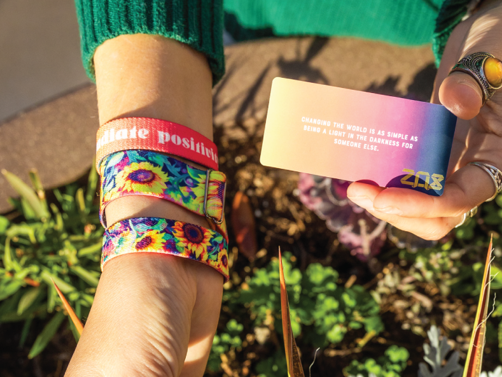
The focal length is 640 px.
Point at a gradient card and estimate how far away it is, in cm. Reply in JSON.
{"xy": [357, 135], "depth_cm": 30.7}
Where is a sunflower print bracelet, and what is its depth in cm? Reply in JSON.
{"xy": [166, 241], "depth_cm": 30.6}
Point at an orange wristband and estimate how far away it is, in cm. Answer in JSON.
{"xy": [156, 139], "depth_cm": 31.9}
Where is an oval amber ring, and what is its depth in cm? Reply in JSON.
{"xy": [483, 71], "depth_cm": 30.5}
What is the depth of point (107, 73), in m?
0.339
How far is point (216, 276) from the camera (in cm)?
34.0
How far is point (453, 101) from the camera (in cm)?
29.1
